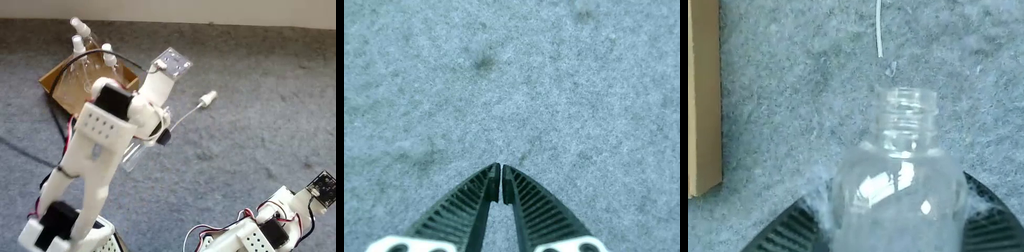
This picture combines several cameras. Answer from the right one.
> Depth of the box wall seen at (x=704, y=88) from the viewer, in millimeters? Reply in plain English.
Relative to the camera, the box wall seen at (x=704, y=88) sits at a depth of 258 mm.
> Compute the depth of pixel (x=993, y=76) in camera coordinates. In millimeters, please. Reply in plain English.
The distance from the camera to pixel (x=993, y=76) is 246 mm.
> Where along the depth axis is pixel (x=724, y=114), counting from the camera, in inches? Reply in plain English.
Looking through the camera, pixel (x=724, y=114) is about 11.1 in away.
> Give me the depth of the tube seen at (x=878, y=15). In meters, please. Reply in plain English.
From where the picture was taken, the tube seen at (x=878, y=15) is about 0.251 m away.
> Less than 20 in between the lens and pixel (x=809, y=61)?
Yes.
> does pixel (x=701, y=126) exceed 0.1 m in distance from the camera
Yes.
